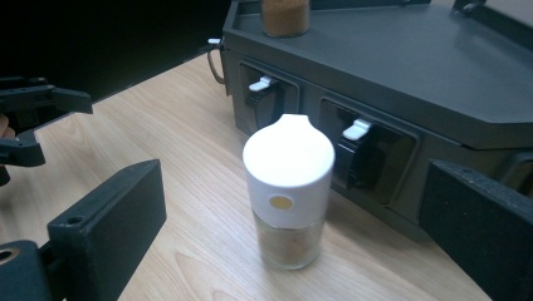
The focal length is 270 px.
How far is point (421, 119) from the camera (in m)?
0.199
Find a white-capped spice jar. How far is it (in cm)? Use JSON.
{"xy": [289, 188], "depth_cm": 17.5}
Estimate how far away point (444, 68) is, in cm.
26.5
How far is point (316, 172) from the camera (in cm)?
18.1
